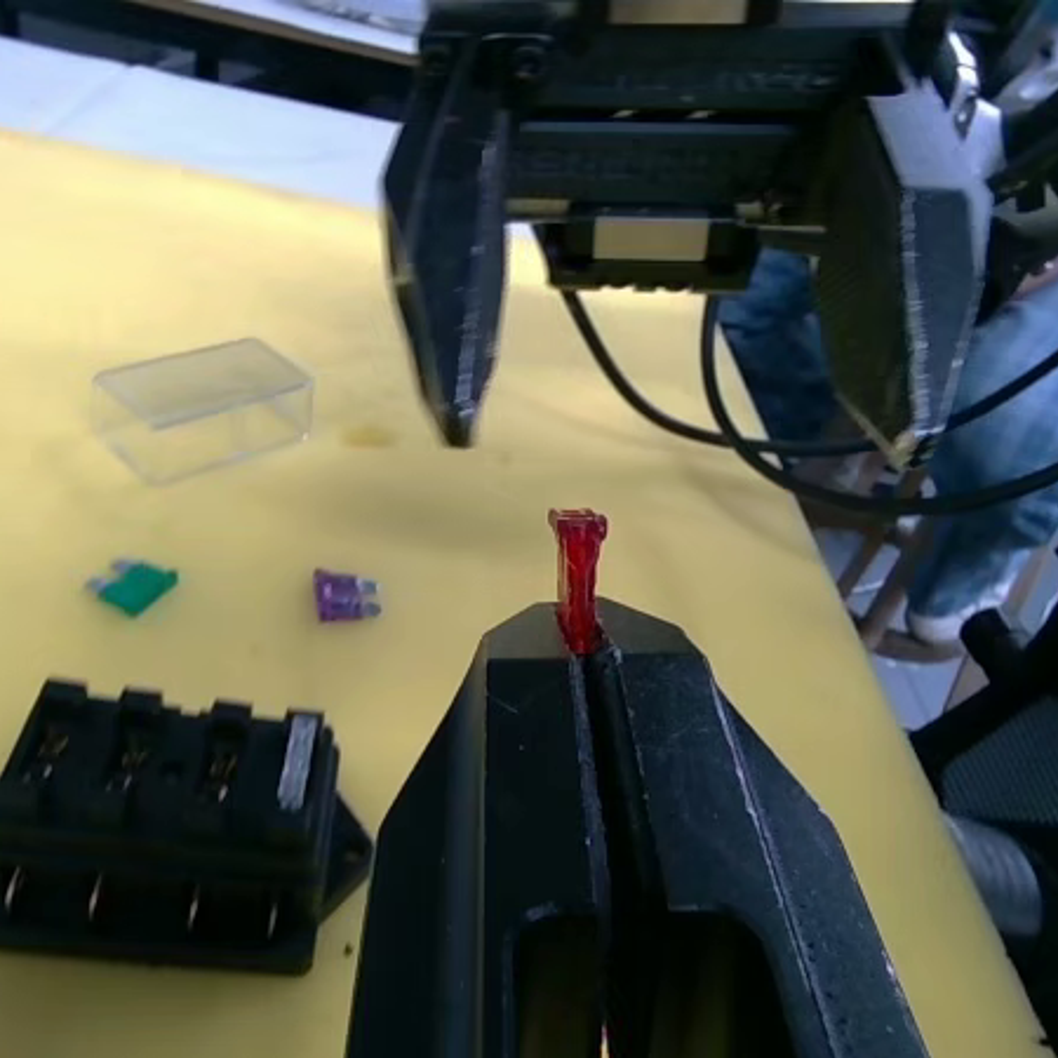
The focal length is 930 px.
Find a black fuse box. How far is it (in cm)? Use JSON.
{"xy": [149, 833], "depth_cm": 16.6}
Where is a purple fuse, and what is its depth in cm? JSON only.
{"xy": [344, 598], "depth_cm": 25.7}
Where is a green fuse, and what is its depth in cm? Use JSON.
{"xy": [135, 586], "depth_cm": 24.6}
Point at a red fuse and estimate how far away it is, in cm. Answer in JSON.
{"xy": [579, 527], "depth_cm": 9.1}
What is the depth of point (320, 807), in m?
0.178
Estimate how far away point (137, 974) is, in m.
0.173
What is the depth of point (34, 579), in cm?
24.6
